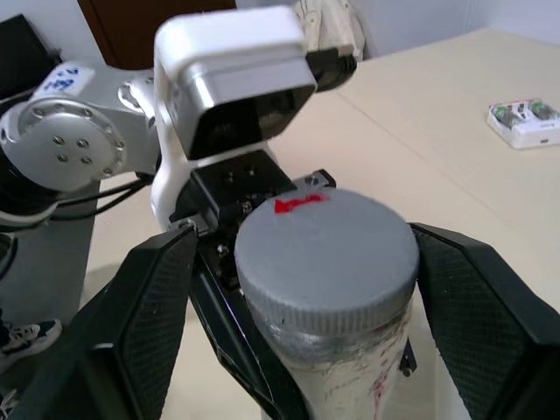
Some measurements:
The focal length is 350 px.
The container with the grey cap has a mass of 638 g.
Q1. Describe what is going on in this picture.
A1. A gripper with dark fingers is positioned around a container with a grey, ridged cap, above a pale tabletop. Behind it is a white and silver robot arm with cables. A small white device holding what look like batteries lies on the table to the right.

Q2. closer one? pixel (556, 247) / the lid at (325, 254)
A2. Pixel (556, 247) and the lid at (325, 254) differ in depth, and the closer of them is the lid at (325, 254).

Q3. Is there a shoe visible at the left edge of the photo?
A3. Yes, part of a shoe can be seen near the lower left corner.

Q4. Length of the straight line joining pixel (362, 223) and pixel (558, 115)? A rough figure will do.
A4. The distance of pixel (362, 223) from pixel (558, 115) is about 17 inches.

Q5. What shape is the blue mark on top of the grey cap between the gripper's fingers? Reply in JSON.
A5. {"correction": "The mark on top of the grey cap is red, not blue.", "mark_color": "red", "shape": "short, irregular streak"}

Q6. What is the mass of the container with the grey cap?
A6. The container with the grey cap has a mass of 638 g.

